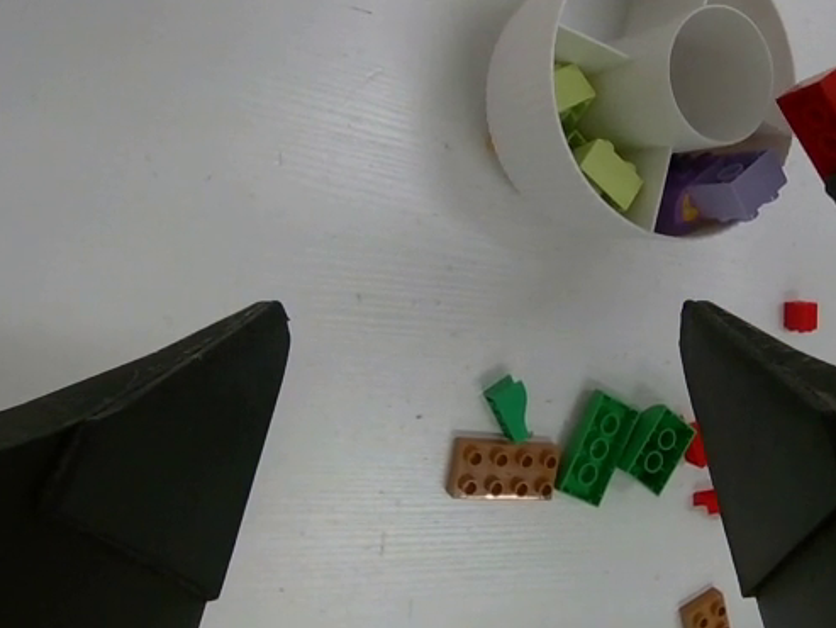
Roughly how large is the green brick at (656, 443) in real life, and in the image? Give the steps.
Physical size ≈ 4.5 cm
Edge pixels: (635, 476), (675, 415)
Size in pixels = √((675 - 635)² + (476 - 415)²) = 73 px
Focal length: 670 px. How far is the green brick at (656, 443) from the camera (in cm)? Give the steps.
Distance from the camera = focal length × physical size / size in pixels = 670 × 4.5 / 73 = 41.3 cm
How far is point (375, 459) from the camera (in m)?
0.351
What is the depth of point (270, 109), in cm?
32.2
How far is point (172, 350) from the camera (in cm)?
11.2
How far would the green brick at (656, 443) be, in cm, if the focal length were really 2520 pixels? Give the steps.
Distance from the camera = focal length × physical size / size in pixels = 2520 × 4.5 / 73 = 155.3 cm
